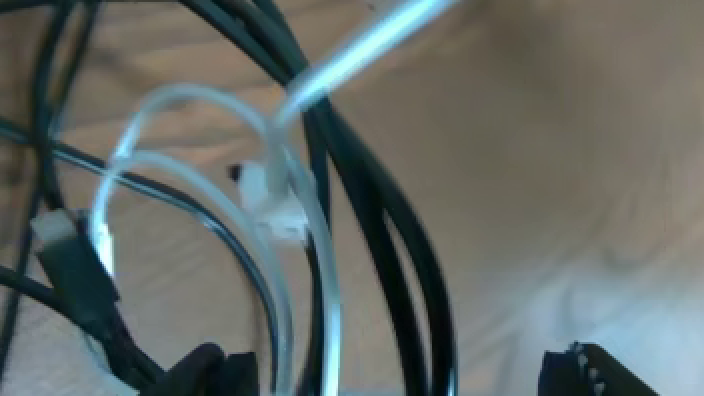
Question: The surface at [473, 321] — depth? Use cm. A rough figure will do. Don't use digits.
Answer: thirty-eight centimetres

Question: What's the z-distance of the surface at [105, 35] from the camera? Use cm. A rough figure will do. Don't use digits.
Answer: twenty-six centimetres

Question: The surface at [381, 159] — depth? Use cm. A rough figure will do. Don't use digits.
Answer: thirty-five centimetres

